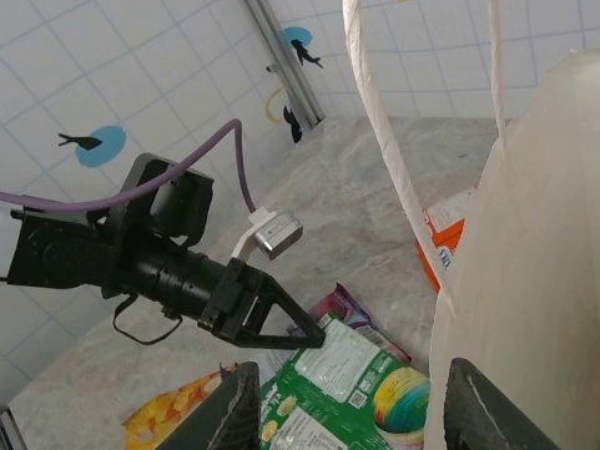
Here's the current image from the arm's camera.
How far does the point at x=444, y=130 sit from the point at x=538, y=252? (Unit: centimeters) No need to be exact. 56
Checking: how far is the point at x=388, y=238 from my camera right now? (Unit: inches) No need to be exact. 23
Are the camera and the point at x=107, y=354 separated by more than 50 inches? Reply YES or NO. NO.
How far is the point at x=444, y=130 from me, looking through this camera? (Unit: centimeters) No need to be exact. 73
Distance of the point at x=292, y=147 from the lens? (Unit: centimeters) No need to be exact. 102
